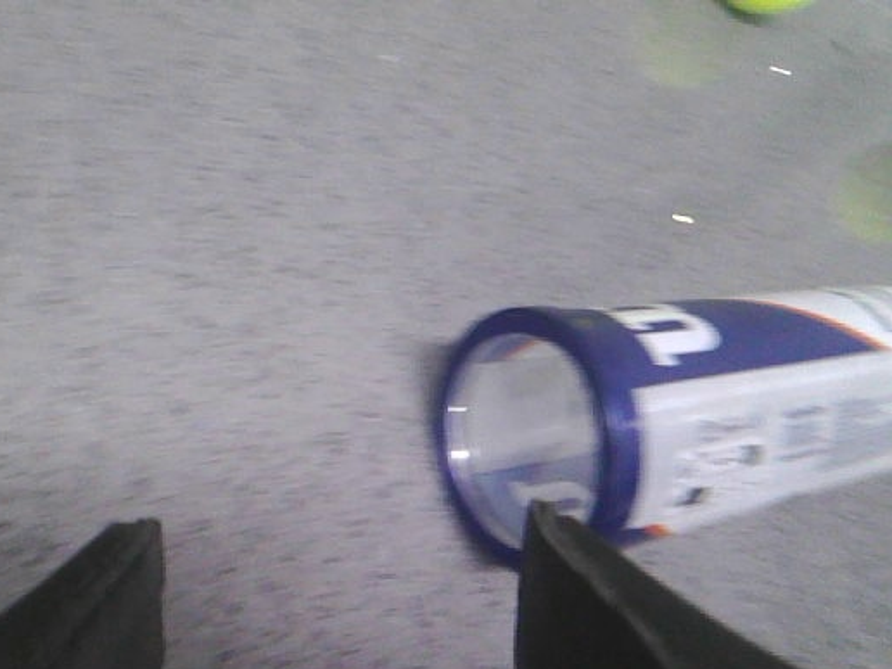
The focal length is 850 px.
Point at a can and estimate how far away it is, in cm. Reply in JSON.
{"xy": [657, 419], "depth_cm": 22.4}
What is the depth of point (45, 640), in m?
0.082
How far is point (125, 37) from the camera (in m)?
0.299
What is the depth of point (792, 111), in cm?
49.2
